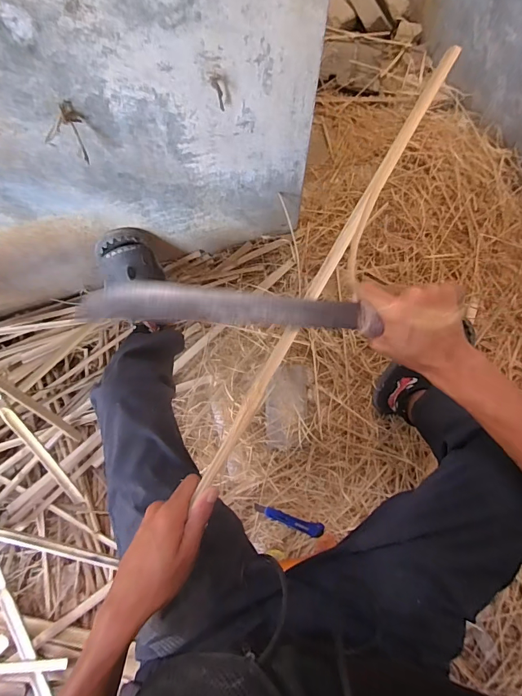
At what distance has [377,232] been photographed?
1080mm

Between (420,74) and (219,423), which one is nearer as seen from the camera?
(219,423)

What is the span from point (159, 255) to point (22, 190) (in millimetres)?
341

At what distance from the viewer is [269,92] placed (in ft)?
2.261

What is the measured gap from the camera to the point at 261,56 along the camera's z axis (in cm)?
62.7

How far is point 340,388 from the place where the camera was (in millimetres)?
984

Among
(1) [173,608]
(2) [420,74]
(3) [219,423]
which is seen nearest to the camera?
(1) [173,608]

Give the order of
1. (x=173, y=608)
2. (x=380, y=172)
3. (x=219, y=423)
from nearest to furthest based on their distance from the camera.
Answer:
(x=380, y=172) → (x=173, y=608) → (x=219, y=423)

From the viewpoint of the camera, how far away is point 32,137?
640 mm

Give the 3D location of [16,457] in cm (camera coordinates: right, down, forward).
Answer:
(-56.3, 25.1, 90.2)

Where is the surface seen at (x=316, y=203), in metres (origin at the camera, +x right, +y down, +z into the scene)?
(0.168, -0.435, 1.181)

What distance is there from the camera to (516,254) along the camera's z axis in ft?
3.465

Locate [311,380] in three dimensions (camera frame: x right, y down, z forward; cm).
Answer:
(13.1, 8.4, 101.3)

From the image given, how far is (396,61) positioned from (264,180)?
896mm

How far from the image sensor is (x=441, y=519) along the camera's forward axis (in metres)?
0.483

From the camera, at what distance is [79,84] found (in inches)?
23.02

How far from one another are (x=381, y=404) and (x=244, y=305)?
656 millimetres

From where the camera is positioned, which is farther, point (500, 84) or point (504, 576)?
point (500, 84)

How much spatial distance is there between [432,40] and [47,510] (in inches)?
70.97

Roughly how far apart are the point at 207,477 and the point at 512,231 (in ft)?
3.589

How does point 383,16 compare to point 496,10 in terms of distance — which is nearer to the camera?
point 496,10

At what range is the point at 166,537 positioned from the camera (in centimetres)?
39.0

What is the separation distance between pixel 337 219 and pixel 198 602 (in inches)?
38.33
